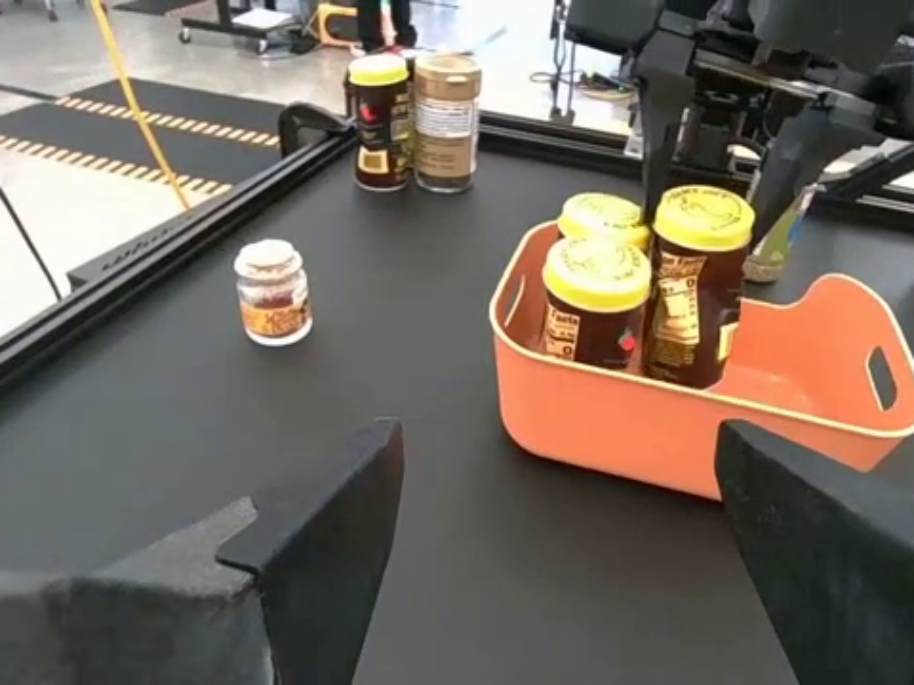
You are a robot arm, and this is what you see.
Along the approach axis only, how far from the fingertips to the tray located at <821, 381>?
25 centimeters along the approach axis.
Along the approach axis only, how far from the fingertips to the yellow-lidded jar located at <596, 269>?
18 centimeters along the approach axis.
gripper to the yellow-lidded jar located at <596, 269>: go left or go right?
Right, judging by the image.
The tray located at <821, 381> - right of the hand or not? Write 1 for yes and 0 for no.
1
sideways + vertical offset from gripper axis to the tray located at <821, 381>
Go 18 centimeters to the right and 9 centimeters down.
